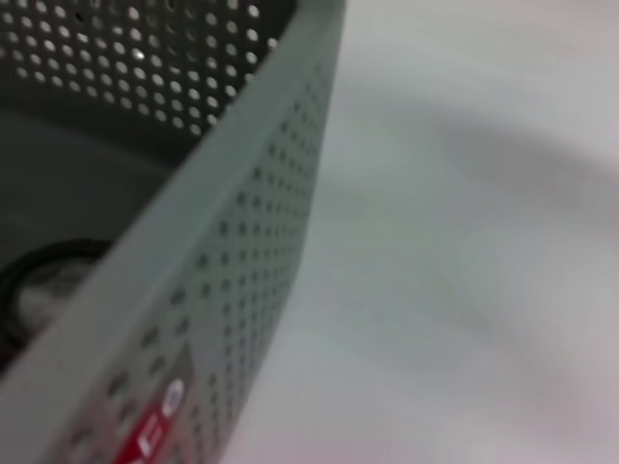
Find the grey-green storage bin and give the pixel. x=250, y=243
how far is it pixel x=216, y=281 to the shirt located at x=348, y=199 I can't find the shirt in this picture.
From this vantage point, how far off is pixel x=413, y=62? 42.0 cm.
